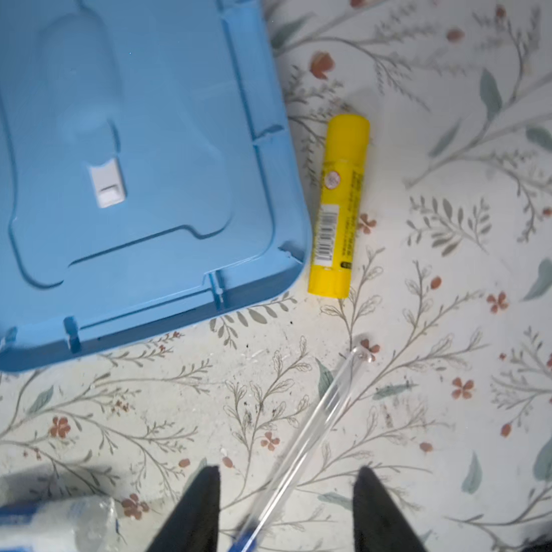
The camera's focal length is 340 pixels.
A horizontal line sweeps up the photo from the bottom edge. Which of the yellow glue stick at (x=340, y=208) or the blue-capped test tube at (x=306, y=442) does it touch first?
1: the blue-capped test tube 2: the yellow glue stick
1
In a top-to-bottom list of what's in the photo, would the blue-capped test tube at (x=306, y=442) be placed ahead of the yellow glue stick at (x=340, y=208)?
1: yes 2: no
2
